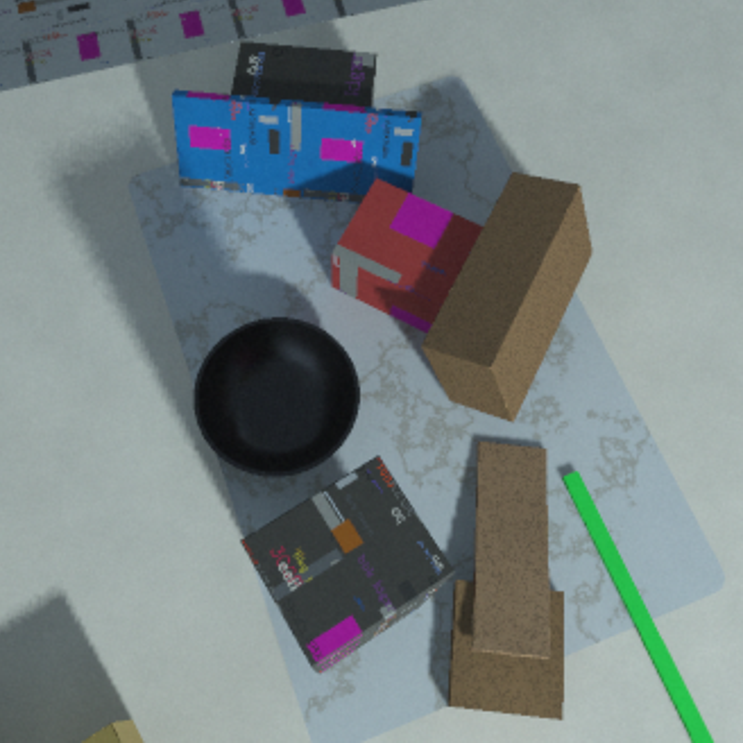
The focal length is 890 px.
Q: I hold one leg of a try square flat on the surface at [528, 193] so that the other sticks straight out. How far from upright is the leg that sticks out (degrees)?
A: 22
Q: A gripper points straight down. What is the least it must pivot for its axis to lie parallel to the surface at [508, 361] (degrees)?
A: 23
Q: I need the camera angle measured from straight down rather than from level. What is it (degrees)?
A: 19
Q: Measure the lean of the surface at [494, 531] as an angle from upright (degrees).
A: 81
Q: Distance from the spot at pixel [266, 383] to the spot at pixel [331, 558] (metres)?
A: 0.228
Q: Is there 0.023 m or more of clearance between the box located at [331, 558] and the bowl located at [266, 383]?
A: yes
